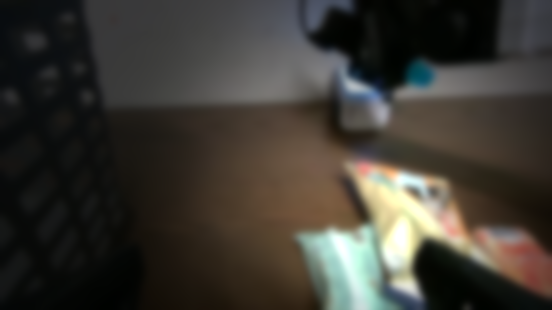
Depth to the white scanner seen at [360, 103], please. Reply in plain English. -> Its depth is about 0.469m.
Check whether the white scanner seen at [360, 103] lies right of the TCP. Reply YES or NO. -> YES
